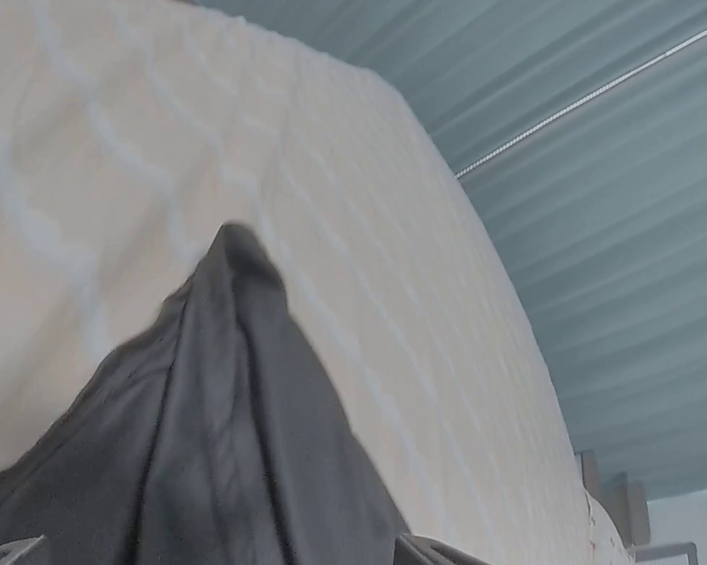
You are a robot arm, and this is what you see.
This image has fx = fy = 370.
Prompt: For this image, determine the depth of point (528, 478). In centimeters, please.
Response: 57.9 centimetres

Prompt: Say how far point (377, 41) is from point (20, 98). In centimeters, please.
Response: 147.5 centimetres

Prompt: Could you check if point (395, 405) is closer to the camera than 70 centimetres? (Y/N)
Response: Y

